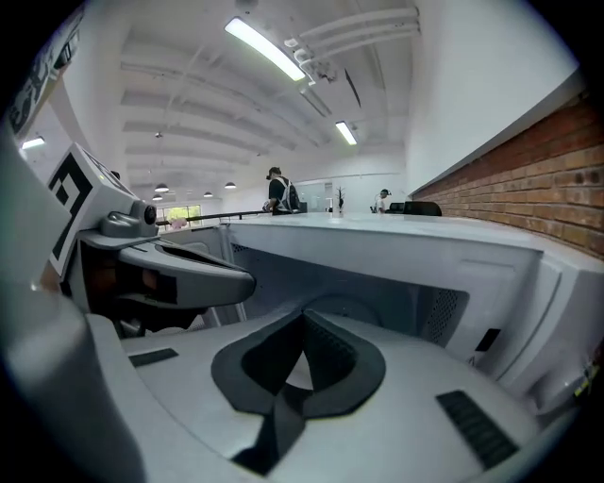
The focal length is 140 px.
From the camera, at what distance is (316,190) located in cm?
469.2

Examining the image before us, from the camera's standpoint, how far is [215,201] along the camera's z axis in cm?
513.2

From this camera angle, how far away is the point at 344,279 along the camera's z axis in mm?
411

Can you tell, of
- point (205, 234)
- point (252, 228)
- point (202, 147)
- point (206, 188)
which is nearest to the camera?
point (252, 228)

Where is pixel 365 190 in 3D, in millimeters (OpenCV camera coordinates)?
(1876, -1563, 4052)

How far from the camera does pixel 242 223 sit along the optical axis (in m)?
0.18

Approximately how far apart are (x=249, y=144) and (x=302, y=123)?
6.361 feet

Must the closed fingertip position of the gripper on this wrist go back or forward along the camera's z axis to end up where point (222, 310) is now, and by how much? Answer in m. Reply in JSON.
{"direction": "forward", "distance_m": 0.117}

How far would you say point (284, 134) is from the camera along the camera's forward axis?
3760 millimetres

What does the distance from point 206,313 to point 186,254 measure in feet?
0.54

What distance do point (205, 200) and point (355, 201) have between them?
554.8 cm

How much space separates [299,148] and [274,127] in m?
1.45

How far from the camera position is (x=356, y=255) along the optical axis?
0.319 feet

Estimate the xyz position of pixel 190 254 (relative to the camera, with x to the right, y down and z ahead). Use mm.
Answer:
(-112, 13, 117)

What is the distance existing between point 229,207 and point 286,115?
13.056 ft

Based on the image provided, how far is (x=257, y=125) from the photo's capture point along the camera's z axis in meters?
3.24

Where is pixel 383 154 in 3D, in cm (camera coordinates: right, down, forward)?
(237.6, -261.1, 358.4)

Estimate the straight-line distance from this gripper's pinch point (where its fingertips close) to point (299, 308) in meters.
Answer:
0.23

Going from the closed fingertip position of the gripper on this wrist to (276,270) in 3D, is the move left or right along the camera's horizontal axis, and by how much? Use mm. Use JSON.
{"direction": "left", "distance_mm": 55}

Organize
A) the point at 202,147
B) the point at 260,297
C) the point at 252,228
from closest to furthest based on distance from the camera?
the point at 252,228, the point at 260,297, the point at 202,147

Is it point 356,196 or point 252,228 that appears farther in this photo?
point 356,196

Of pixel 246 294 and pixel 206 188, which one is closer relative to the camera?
pixel 246 294

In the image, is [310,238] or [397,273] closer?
[397,273]

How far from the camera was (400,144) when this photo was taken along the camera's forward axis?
10.733 feet

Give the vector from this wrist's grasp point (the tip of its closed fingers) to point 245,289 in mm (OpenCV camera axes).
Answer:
(-40, -15, -1)

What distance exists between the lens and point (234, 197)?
525.0cm

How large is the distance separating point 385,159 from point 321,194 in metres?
2.31
